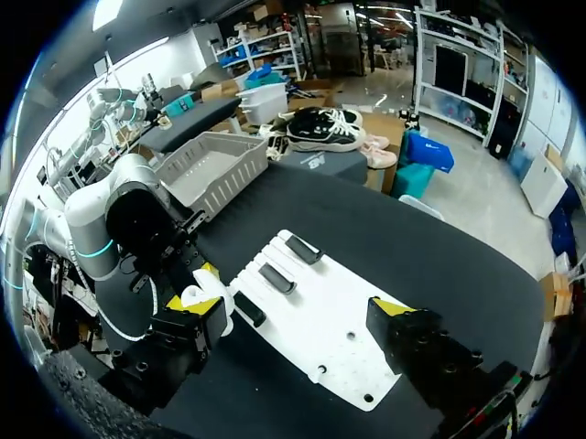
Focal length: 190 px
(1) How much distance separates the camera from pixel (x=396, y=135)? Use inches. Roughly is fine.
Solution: About 35 in
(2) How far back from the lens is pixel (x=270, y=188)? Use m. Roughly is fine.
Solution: About 0.43 m
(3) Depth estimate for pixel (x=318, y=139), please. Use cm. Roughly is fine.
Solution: About 64 cm
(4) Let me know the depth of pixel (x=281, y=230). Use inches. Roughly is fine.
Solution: About 14 in
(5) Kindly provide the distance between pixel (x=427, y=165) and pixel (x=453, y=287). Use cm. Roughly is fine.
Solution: About 108 cm
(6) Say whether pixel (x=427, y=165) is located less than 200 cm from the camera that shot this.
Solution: Yes
